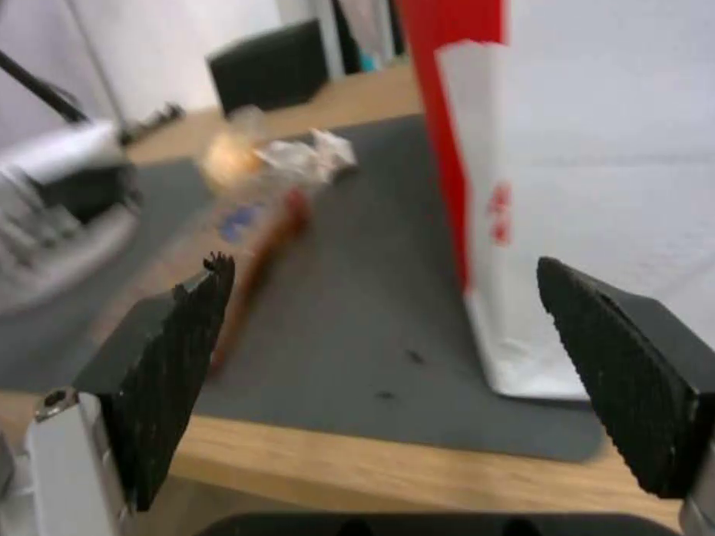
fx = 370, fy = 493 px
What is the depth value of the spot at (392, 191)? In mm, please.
375 mm
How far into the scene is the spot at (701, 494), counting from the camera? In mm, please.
71 mm
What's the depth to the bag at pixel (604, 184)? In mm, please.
141 mm
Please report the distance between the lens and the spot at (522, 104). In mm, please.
144 mm
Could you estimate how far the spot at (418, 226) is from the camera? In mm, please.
323 mm
